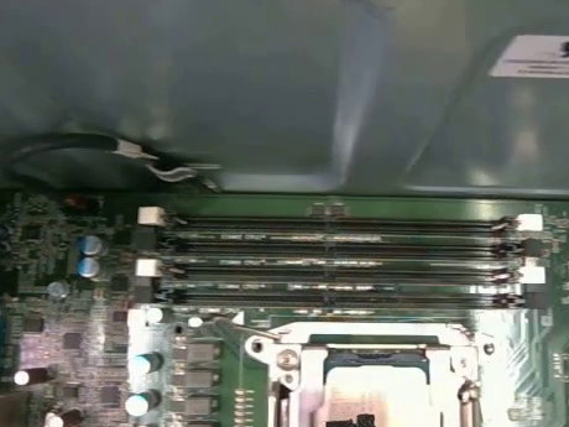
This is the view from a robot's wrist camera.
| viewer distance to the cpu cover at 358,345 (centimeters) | 19.1 |
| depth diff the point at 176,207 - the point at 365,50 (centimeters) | 10.5 |
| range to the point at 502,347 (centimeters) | 19.1 |
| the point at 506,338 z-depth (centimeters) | 19.2 |
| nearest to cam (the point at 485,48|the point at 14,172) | point at 485,48 |
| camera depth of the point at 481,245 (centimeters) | 19.8 |
